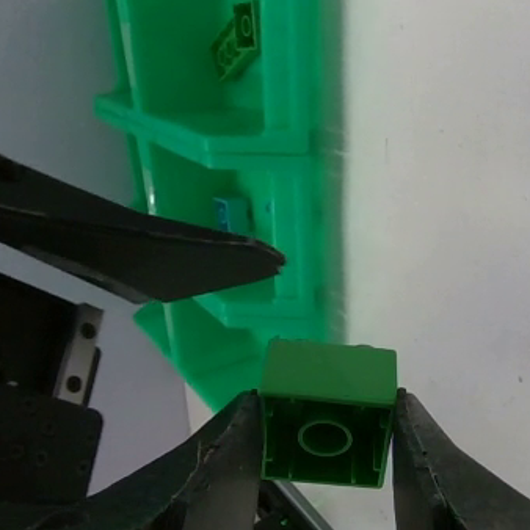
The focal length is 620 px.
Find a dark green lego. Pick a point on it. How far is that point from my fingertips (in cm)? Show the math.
Where the fingertips would meet: pixel (327, 406), depth: about 14.9 cm
Dark green lego: pixel (328, 395), depth: about 14.0 cm
Forward = object depth - fingertip depth = 14.0 - 14.9 = -0.9 cm
Right of the fingertips: about 0.1 cm
Down from the fingertips: about -0.3 cm
Total distance = sqrt(forward^2 + right^2 + down^2) = sqrt((-0.9)^2 + 0.1^2 + (-0.3)^2) = 1.0 cm
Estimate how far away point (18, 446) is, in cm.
18.8
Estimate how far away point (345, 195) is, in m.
0.429
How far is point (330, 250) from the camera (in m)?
0.467
